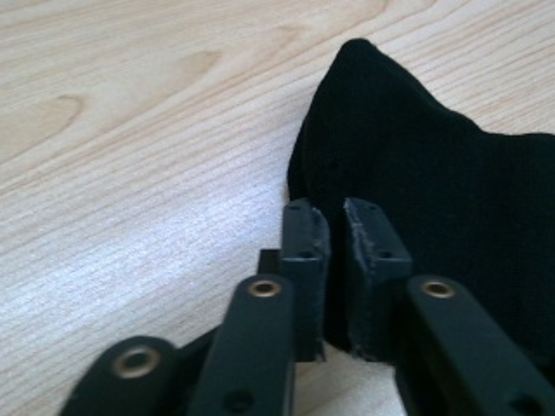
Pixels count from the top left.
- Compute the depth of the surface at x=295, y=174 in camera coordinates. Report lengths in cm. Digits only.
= 10.9
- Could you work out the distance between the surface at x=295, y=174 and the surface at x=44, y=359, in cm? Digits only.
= 8.0
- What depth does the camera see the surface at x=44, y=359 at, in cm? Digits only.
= 9.5
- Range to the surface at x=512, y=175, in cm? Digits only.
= 11.3
